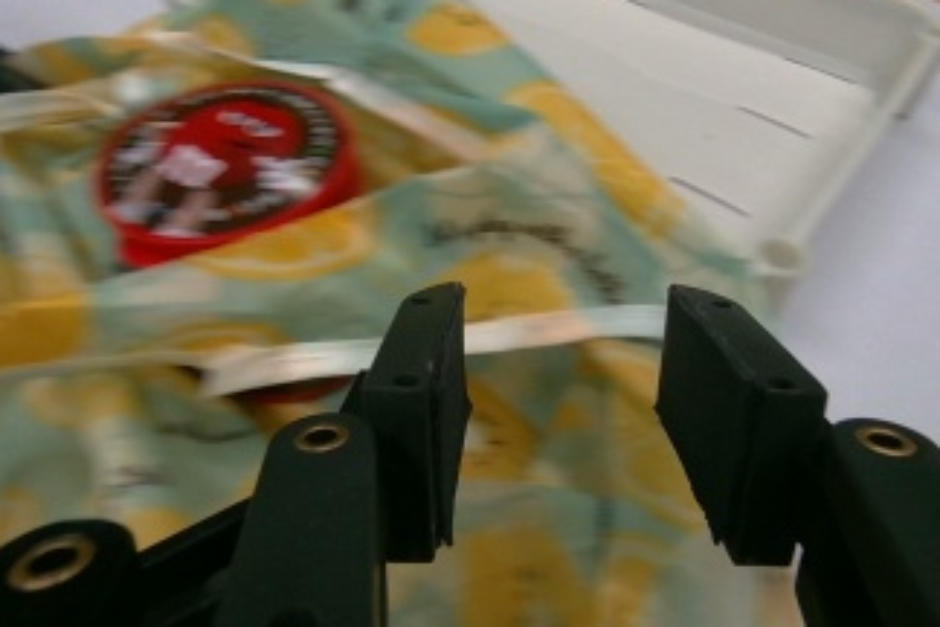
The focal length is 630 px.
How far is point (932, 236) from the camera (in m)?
0.24
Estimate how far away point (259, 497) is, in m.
0.06
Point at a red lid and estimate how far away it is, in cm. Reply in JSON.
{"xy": [224, 161], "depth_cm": 15.0}
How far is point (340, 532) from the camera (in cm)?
5.5
